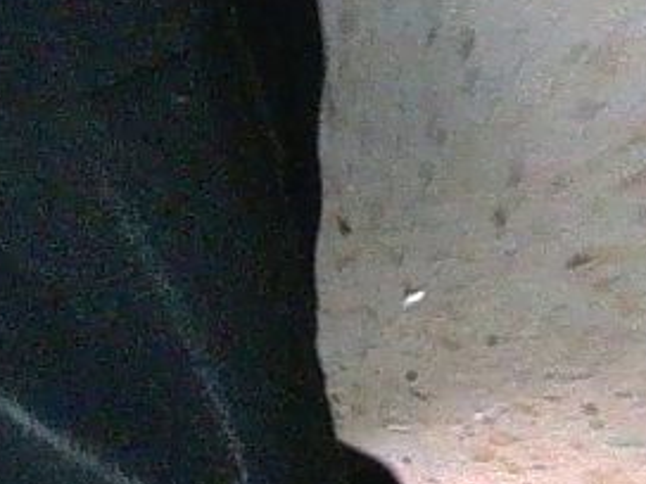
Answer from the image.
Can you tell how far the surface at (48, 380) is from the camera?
I'd say 0.163 meters.
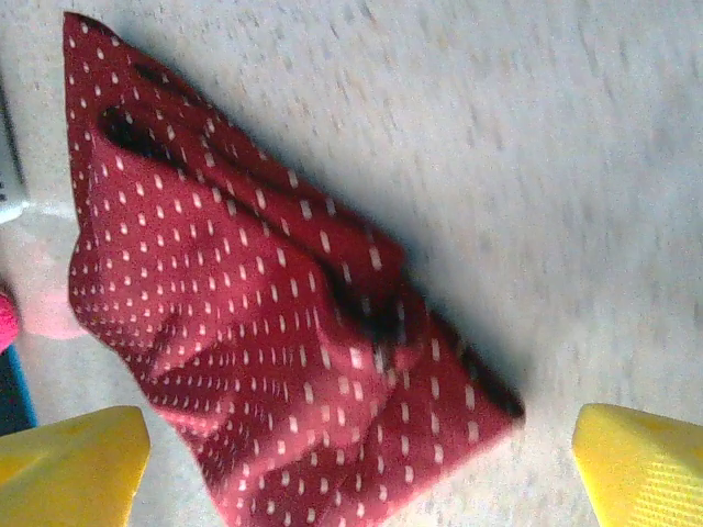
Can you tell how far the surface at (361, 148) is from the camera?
I'd say 0.155 meters.
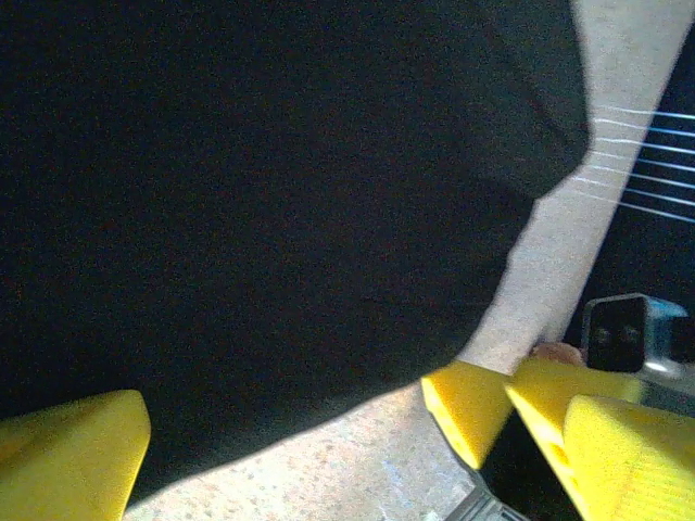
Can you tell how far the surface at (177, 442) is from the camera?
I'd say 0.121 meters.
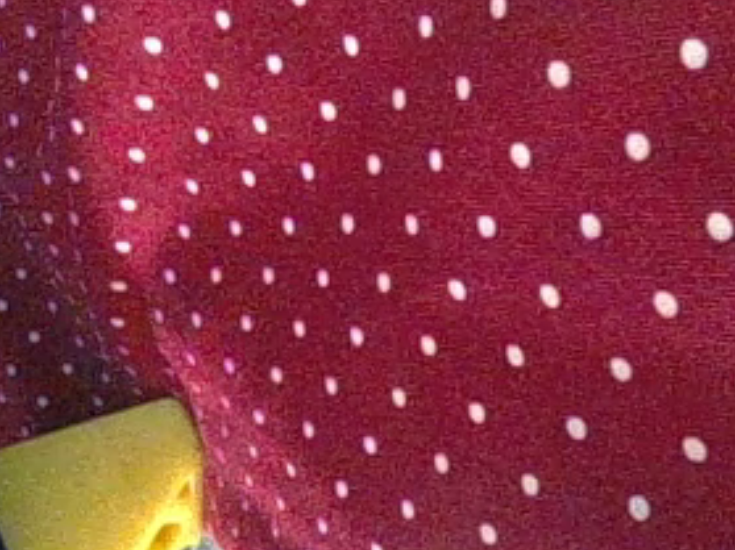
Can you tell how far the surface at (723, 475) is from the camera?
I'd say 0.115 meters.
